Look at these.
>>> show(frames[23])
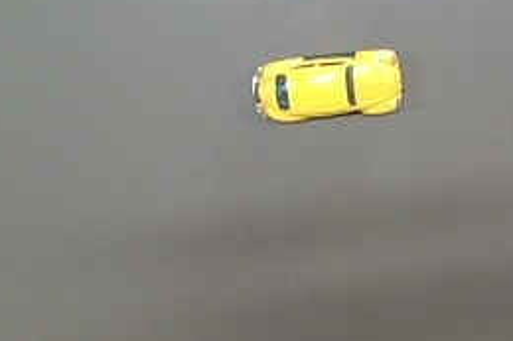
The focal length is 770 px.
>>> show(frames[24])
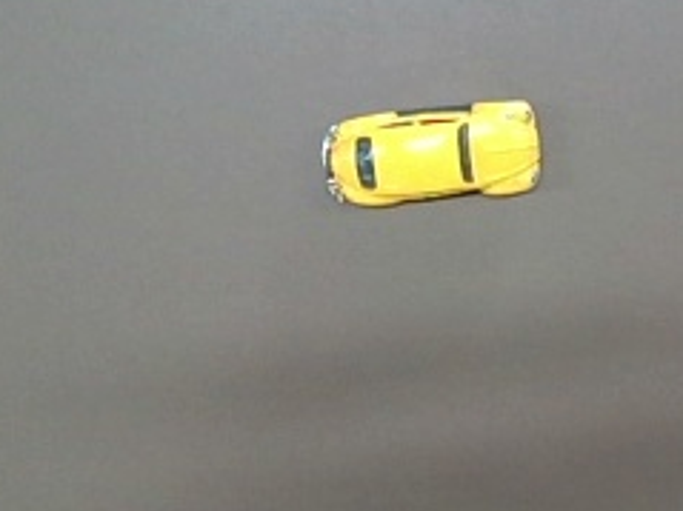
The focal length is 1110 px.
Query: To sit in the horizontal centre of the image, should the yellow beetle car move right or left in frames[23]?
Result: left
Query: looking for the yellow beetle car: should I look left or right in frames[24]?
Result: right
